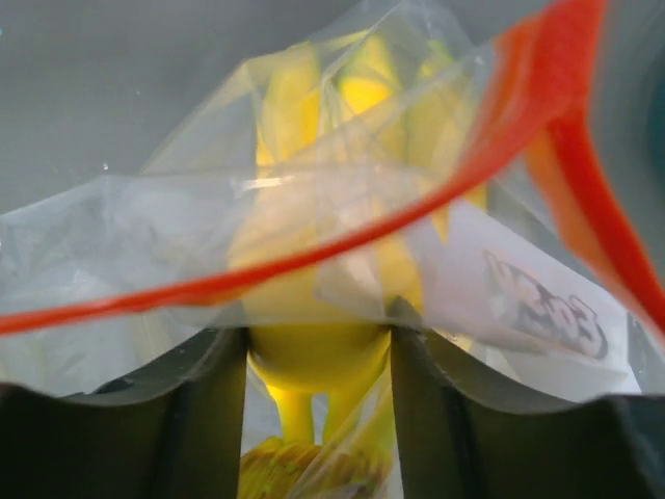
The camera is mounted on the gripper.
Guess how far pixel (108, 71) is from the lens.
21.3 centimetres
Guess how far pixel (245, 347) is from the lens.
11.6 centimetres
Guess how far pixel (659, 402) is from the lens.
3.4 centimetres
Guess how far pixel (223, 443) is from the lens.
9.3 centimetres
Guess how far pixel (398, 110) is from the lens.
18.4 centimetres
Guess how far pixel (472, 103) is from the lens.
19.4 centimetres
